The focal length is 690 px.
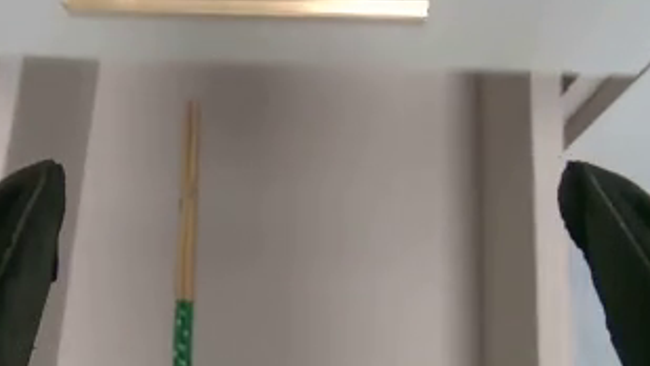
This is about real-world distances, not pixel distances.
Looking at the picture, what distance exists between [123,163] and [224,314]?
0.482 ft

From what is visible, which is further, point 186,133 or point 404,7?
point 186,133

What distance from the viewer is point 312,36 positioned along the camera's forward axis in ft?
1.15

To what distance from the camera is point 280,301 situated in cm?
52.6

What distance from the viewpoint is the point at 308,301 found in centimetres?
52.6

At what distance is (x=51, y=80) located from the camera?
1.527 ft

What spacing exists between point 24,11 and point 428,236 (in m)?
0.33

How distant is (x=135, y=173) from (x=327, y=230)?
0.527 feet

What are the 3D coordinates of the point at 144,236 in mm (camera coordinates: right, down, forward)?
(-144, 42, 535)

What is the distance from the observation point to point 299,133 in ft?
1.81

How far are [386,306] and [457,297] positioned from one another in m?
0.05

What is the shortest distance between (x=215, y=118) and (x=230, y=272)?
12.6cm

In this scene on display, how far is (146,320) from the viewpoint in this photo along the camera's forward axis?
1.709 feet

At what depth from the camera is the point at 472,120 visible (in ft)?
1.80

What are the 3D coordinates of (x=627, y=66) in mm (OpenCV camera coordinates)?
(159, -62, 378)

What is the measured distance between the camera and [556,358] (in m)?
0.39

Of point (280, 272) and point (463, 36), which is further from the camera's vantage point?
point (280, 272)

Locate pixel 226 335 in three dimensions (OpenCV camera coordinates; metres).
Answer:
(-0.077, 0.117, 0.520)

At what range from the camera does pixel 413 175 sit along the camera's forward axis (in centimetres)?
54.5

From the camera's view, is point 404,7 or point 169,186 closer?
point 404,7

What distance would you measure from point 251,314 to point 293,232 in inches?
2.81
